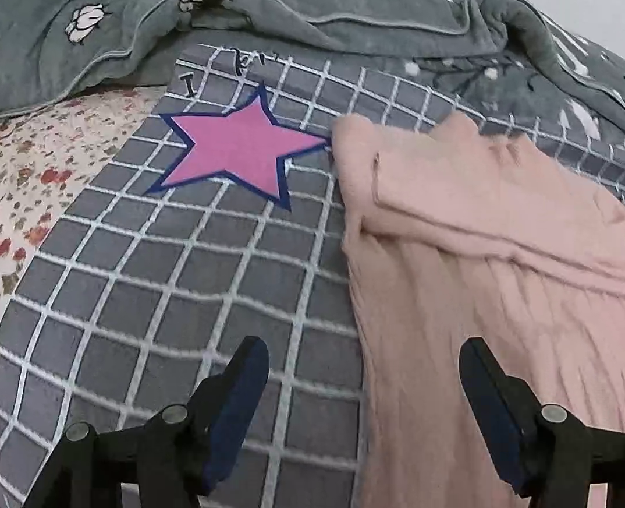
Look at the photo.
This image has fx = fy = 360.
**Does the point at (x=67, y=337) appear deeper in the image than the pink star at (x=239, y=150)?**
No

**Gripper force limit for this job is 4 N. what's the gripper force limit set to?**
The gripper force limit is 4 N.

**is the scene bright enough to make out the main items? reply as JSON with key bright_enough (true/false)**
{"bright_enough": true}

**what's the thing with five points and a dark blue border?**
It's a pink star shape.

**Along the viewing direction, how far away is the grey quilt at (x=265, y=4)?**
35.8 cm

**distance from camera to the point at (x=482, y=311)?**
21.1 cm

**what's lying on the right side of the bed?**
folded pink fabric, likely a garment

